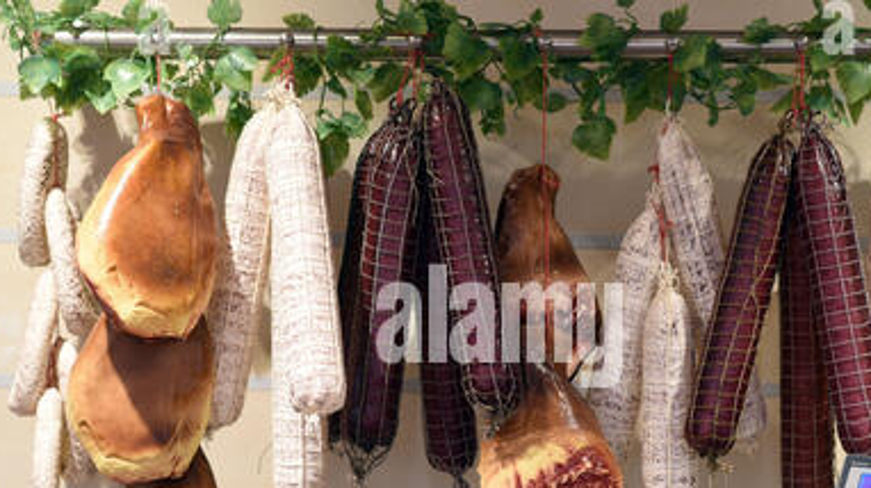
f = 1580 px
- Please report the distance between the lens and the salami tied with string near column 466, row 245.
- 213.4 cm.
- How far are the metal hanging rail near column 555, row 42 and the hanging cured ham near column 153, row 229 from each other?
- 64.1 cm.
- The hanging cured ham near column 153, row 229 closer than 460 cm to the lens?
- Yep.
